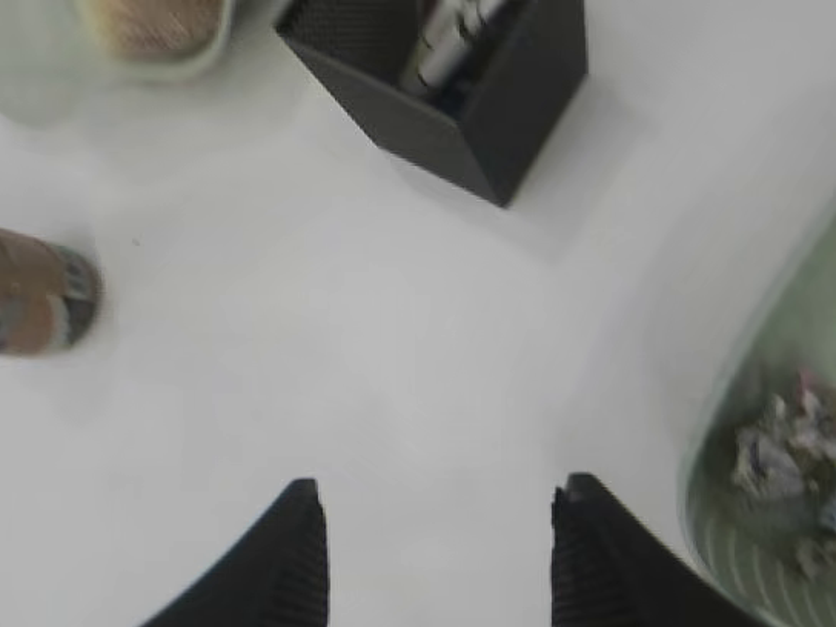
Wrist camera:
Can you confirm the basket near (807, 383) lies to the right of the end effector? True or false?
true

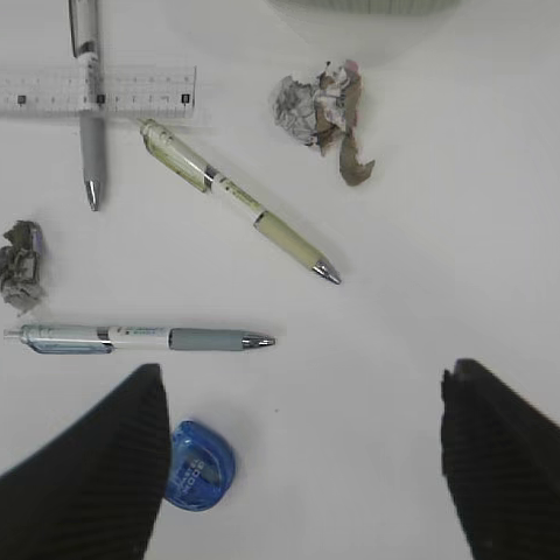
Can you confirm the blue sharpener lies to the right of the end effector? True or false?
false

